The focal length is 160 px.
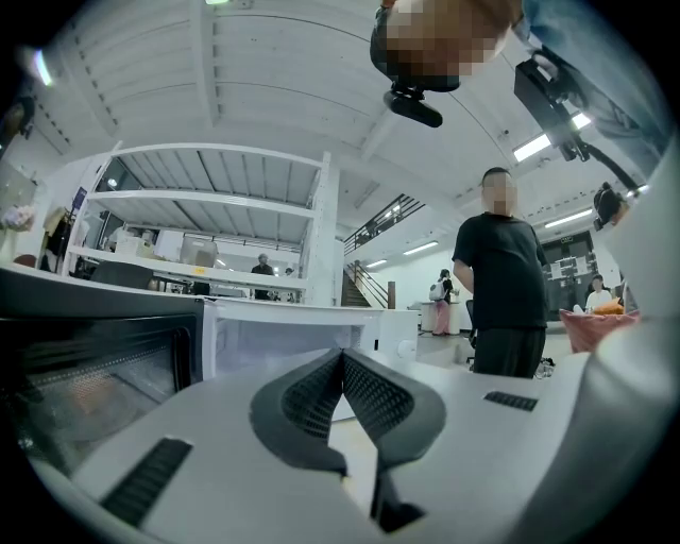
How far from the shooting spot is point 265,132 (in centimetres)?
140.4

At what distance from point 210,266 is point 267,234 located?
1.665 ft

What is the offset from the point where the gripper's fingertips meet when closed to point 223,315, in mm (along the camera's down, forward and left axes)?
(14, 106, 191)

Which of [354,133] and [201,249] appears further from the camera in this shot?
[354,133]

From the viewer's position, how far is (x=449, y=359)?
192.6 cm

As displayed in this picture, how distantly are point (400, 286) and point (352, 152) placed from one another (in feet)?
13.355

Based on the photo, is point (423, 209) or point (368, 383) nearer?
point (368, 383)

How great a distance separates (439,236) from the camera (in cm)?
389.5

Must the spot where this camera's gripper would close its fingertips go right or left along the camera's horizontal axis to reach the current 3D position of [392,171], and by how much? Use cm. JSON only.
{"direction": "right", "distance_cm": 72.4}

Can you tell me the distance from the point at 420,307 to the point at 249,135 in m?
4.673

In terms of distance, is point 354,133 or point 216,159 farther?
point 354,133

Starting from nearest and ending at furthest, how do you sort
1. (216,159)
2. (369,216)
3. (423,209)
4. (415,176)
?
(216,159), (415,176), (423,209), (369,216)

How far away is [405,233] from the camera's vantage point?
4.029m

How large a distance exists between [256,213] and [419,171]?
2.347 metres

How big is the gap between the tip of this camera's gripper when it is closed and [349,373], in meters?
0.020

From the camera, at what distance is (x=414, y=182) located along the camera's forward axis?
2099 mm

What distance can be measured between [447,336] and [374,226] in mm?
3936

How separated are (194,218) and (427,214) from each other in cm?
377.8

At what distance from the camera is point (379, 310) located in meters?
0.329

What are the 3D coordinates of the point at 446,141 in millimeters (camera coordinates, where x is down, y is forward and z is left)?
(-1639, 1447, -1337)

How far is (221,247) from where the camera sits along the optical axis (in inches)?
200.53

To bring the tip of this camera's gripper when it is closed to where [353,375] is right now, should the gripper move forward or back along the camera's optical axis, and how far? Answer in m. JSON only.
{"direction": "back", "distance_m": 0.018}

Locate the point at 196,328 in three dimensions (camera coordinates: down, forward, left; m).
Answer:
(0.076, 0.167, 0.194)

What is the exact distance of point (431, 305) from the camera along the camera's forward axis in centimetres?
333.5

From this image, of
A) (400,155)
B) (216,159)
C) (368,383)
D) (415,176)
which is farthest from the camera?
(415,176)

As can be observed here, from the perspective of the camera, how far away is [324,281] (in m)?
1.305

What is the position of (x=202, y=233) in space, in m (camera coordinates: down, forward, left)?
(-0.349, 1.144, 1.219)
